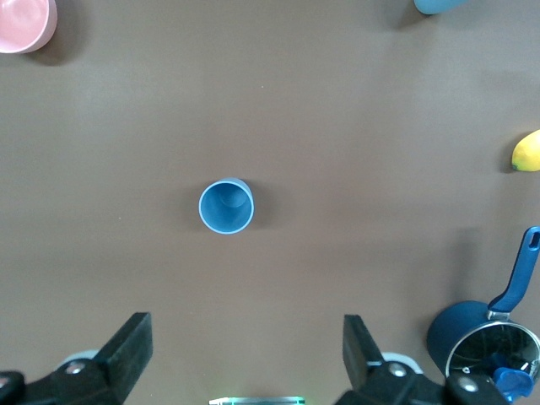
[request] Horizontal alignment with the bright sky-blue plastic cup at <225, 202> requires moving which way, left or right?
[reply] I'd say left.
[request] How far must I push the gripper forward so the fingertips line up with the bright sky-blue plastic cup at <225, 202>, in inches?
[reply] That'd be 16.0 inches.
